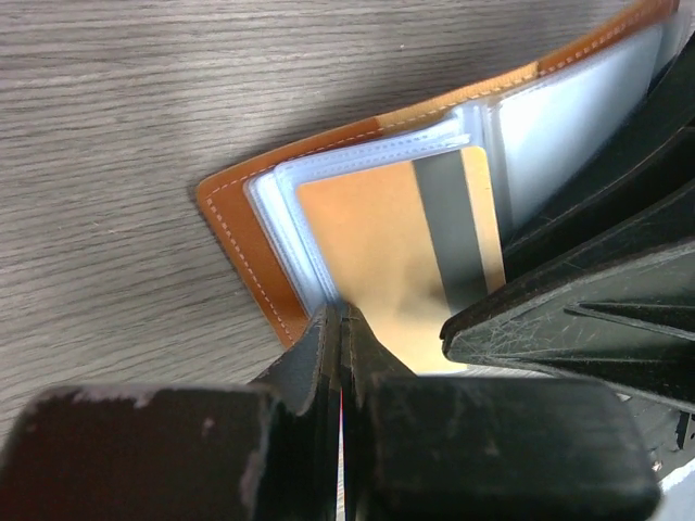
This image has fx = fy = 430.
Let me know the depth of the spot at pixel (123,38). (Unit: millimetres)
107 mm
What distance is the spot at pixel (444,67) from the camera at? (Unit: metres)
0.152 m
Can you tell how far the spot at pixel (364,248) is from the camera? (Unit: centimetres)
13.1 cm
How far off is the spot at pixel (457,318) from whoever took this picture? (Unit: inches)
4.8 in
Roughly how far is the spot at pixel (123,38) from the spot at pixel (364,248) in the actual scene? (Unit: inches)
3.3 in
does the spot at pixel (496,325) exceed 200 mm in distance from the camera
no
